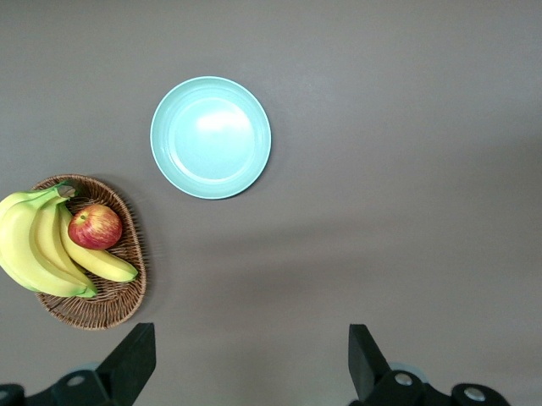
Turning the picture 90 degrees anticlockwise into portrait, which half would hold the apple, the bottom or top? bottom
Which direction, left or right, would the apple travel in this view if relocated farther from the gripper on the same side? left
